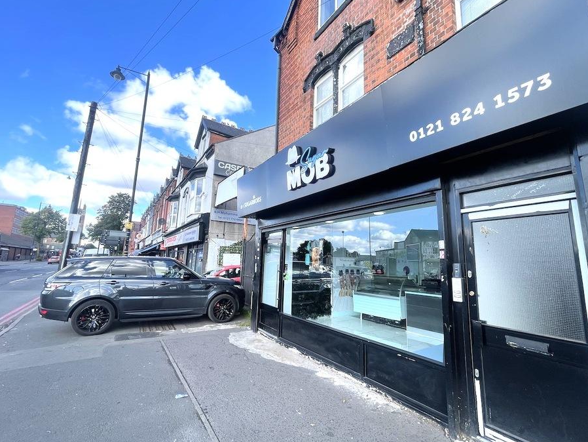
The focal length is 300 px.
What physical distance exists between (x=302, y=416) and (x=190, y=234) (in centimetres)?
1470

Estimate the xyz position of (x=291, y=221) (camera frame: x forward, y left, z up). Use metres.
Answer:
(6.21, 0.06, -0.02)

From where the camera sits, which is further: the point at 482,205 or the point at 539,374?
the point at 482,205

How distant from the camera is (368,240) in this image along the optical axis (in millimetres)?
5685

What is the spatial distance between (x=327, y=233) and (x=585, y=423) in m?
4.36

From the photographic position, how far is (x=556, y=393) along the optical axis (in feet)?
7.74

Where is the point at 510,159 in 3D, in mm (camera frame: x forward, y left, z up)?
(2735, -2042, 577)

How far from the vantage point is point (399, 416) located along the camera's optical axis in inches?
132

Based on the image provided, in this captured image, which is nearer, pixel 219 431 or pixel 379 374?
pixel 219 431

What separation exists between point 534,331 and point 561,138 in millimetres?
1648

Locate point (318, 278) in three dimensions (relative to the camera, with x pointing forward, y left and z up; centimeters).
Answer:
(640, -53, -123)

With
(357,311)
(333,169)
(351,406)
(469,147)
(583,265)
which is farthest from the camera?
(357,311)

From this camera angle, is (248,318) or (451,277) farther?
(248,318)

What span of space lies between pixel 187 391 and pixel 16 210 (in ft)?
289

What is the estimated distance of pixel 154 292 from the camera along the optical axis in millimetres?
7385

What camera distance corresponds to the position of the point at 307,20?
7.33 m

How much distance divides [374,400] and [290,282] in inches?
122

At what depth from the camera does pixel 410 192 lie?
364 cm

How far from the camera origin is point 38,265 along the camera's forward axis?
40458mm

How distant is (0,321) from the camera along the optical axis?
7977mm

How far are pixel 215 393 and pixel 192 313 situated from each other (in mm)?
4209

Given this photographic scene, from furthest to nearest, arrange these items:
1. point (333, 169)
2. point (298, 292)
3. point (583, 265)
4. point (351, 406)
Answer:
point (298, 292), point (333, 169), point (351, 406), point (583, 265)

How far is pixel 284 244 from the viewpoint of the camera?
21.5 ft
